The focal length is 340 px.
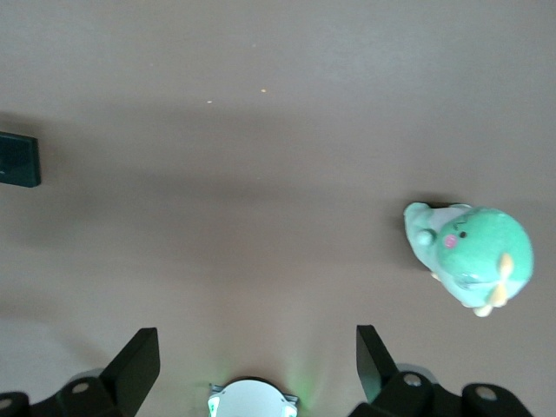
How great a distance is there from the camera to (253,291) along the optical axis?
2.033ft

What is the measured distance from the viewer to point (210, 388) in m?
0.716

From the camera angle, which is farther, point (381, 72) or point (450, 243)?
point (381, 72)

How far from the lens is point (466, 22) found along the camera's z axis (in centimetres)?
44.4

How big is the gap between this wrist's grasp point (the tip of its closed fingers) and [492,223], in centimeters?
33.6

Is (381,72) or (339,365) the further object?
(339,365)

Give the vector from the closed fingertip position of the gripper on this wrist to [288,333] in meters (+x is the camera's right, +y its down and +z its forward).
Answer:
(0.028, 0.178, 0.484)

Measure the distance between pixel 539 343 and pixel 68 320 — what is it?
91.3 cm

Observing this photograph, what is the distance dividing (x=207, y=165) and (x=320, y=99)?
0.670 feet

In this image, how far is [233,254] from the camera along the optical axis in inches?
23.46

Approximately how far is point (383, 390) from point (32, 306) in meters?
0.792

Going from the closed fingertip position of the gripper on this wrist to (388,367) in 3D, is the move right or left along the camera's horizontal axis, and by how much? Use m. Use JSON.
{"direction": "right", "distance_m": 0.048}

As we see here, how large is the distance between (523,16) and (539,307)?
0.475 meters

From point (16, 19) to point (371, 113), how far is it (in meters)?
0.535

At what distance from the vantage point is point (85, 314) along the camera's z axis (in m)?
0.670

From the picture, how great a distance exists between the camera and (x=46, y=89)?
1.696ft

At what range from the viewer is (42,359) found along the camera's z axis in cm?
72.3

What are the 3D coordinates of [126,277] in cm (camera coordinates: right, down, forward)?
(-29.0, 12.8, 63.0)

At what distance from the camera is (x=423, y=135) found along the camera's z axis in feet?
1.642

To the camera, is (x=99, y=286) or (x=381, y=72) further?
(x=99, y=286)

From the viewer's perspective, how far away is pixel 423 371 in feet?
2.156

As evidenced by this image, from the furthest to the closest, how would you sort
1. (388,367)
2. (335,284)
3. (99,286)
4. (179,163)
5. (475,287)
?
1. (99,286)
2. (335,284)
3. (179,163)
4. (475,287)
5. (388,367)

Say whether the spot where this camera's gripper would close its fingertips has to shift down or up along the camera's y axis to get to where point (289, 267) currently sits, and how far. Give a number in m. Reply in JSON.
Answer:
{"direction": "down", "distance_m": 0.042}

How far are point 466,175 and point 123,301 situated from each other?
25.58 inches

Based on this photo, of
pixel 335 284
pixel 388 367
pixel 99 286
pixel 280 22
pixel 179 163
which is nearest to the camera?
pixel 388 367

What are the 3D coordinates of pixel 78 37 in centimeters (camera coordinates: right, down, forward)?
(-29.5, -25.2, 48.8)

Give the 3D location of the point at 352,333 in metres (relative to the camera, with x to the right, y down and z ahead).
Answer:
(0.137, 0.234, 0.637)
